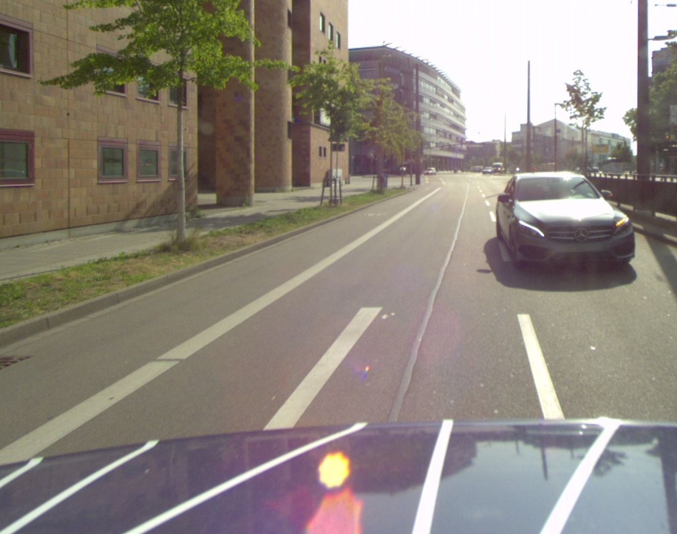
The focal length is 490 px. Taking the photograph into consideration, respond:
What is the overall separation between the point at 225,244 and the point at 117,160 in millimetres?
3472

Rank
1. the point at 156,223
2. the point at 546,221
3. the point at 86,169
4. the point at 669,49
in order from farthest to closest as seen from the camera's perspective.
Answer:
the point at 156,223 > the point at 86,169 > the point at 669,49 > the point at 546,221

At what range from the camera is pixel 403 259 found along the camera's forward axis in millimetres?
9342

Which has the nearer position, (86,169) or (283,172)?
(86,169)

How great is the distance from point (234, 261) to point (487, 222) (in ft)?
24.4

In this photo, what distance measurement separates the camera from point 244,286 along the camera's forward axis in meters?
8.07

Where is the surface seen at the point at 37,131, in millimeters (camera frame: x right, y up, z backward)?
(-5485, 2644, -10476)

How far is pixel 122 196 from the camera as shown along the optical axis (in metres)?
12.7

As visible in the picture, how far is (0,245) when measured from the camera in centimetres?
1018

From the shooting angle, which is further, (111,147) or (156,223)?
(156,223)

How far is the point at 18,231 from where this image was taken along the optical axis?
34.3 feet

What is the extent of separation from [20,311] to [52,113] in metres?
5.43

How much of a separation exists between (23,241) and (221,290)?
15.7 ft

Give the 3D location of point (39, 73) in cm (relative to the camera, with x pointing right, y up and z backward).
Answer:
(-549, 374, -1033)

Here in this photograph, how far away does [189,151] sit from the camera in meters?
14.9

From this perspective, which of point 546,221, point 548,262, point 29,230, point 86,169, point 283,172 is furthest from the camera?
point 283,172

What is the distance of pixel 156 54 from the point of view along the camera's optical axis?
8.97m

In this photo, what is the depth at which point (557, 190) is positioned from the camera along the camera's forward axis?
912 cm

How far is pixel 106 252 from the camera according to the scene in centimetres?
1064

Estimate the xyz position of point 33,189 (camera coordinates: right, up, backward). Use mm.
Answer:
(-5488, 1551, -10615)

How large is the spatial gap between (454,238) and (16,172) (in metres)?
8.71

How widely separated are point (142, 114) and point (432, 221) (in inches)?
327

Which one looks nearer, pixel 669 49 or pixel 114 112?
pixel 669 49
